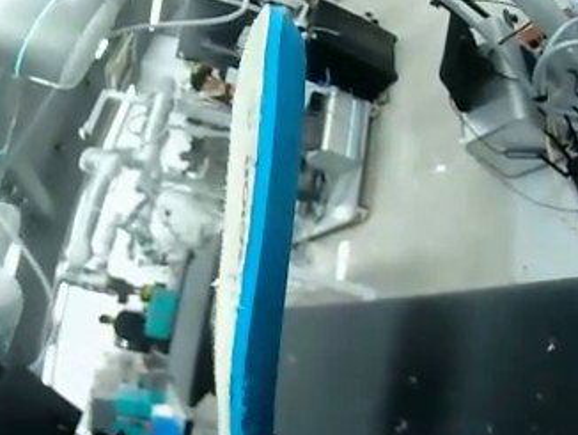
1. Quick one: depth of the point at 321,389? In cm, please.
approx. 39 cm
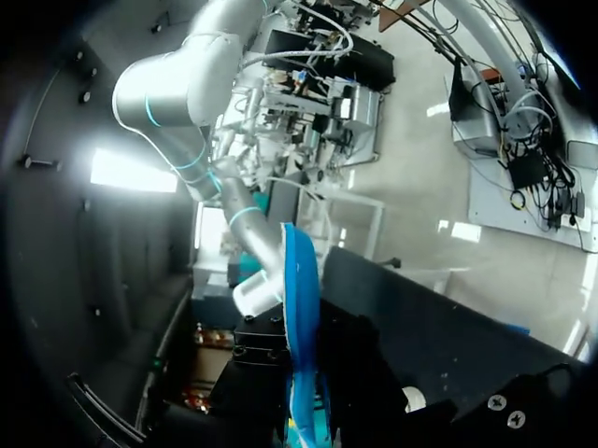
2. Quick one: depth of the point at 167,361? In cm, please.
approx. 240 cm
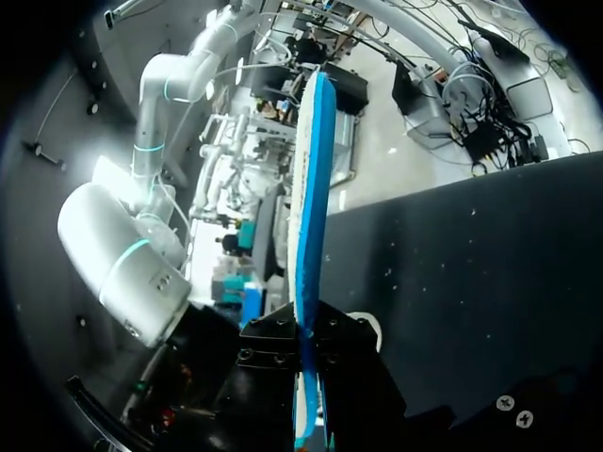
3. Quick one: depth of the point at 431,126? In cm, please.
approx. 68 cm
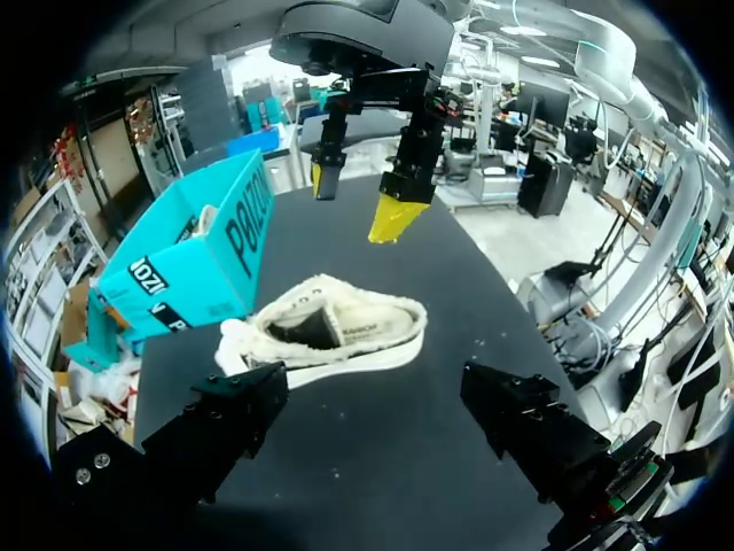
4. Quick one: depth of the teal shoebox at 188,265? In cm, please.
approx. 25 cm
